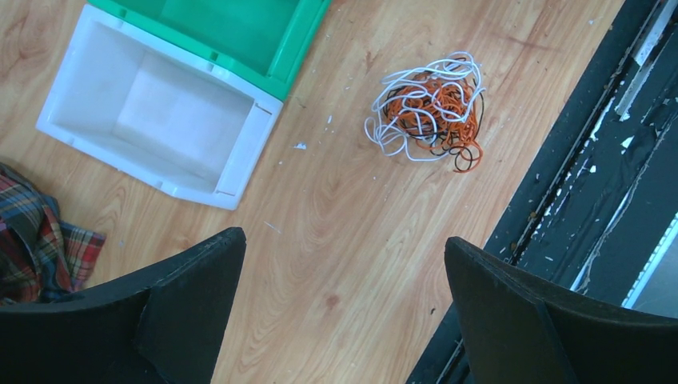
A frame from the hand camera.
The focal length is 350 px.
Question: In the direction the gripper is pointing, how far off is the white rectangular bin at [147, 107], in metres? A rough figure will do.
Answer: 0.23m

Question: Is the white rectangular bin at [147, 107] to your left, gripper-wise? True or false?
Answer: true

